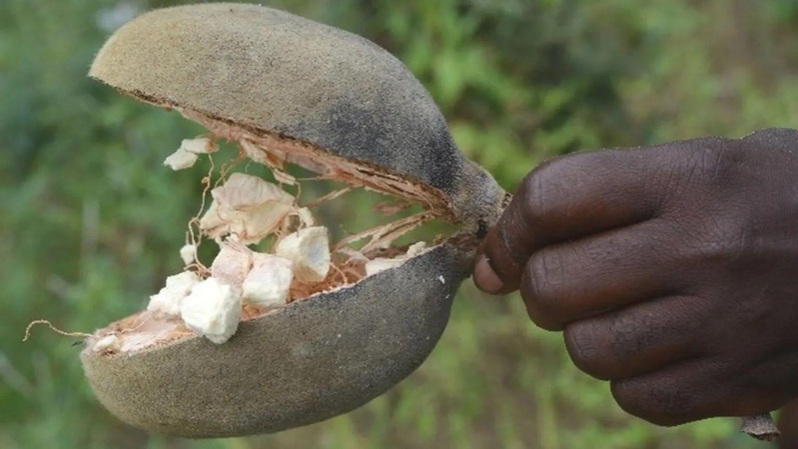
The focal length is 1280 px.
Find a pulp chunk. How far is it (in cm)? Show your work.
Pixel: (245, 209)
Opposite edges: (200, 219), (293, 198)
Apparent size = √((293 − 200)² + (219 − 198)²) = 95 px
Physical size ≈ 2.9 cm
Distance = focal length × physical size / apparent size = 1280 × 2.9 / 95 = 39.1 cm
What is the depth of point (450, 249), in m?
0.375
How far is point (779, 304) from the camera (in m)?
0.327
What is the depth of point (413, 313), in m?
0.365
